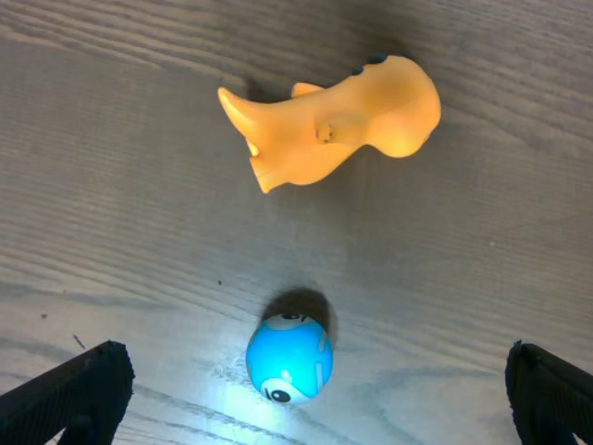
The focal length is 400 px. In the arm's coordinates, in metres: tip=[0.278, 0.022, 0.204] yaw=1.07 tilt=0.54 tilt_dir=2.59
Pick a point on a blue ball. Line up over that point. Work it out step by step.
Blue ball: pixel (290, 362)
Where the gripper would land: (303, 291)
Error right in the image ≈ -0.008 m
Error up in the image ≈ -0.039 m
Image right, in the arm's axes = (cos(yaw), sin(yaw)) = (cos(1.07), sin(1.07)) = (0.480, 0.877)
Image up, in the arm's axes = (-sin(yaw), cos(yaw)) = (-0.877, 0.480)
Move = error right × image right + error up × image up = -0.008 × (0.480, 0.877) + (-0.039) × (-0.877, 0.480) = (0.030, -0.026) m
Target = tip + move = (0.278, 0.022) + (0.030, -0.026) = (0.308, -0.004) m
Distance to move = √(0.030² + (-0.026)²) = 0.040 m
Lined up before the move (within 0.02 m)? 0.040 ≥ 0.02, so no
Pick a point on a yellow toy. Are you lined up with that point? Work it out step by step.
Yellow toy: pixel (336, 124)
Where the gripper would land: (303, 291)
Error right in the image ≈ 0.018 m
Error up in the image ≈ 0.105 m
Image right, in the arm's axes = (cos(yaw), sin(yaw)) = (cos(1.07), sin(1.07)) = (0.480, 0.877)
Image up, in the arm's axes = (-sin(yaw), cos(yaw)) = (-0.877, 0.480)
Move = error right × image right + error up × image up = 0.018 × (0.480, 0.877) + 0.105 × (-0.877, 0.480) = (-0.083, 0.066) m
Target = tip + move = (0.278, 0.022) + (-0.083, 0.066) = (0.195, 0.088) m
Distance to move = √((-0.083)² + 0.066²) = 0.106 m
Lined up (within 0.02 m)? 0.106 ≥ 0.02, so no
